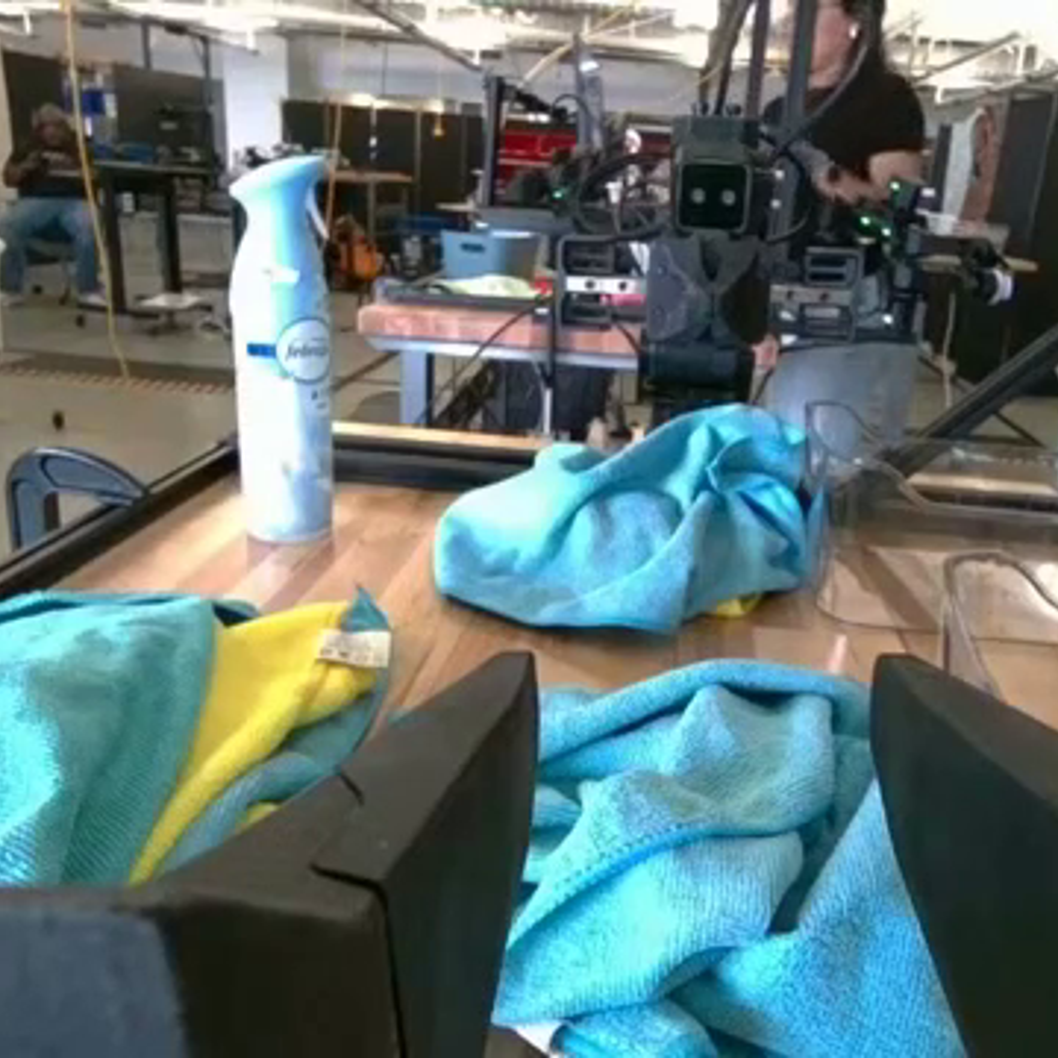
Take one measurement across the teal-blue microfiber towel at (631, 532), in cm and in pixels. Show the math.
Actual span ≈ 25.3 cm
Endpoints: (435, 580), (798, 493)
Apparent span = √((798 - 435)² + (580 - 493)²) = 373 px
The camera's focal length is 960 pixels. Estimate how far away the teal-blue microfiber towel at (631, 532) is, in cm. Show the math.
Distance from the camera = focal length × actual span / apparent span = 960 × 25.3 / 373 = 65.1 cm
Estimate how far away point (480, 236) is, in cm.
207.4
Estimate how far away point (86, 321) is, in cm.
493.0
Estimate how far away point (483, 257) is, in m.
2.084
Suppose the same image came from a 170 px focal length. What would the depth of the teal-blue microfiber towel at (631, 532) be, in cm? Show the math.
Distance from the camera = focal length × actual span / apparent span = 170 × 25.3 / 373 = 11.5 cm
